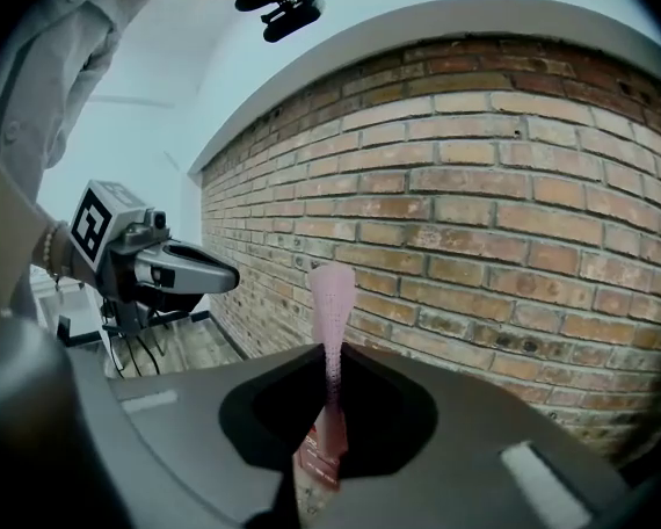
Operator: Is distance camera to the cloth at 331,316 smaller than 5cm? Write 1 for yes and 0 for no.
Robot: 0
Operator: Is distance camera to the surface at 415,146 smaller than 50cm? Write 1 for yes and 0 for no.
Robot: 1
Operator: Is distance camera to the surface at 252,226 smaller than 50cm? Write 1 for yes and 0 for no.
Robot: 0
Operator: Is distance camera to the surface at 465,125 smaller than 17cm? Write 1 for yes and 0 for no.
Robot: 0
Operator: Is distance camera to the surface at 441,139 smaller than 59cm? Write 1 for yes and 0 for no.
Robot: 1
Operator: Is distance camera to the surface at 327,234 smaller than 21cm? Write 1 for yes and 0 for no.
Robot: 0
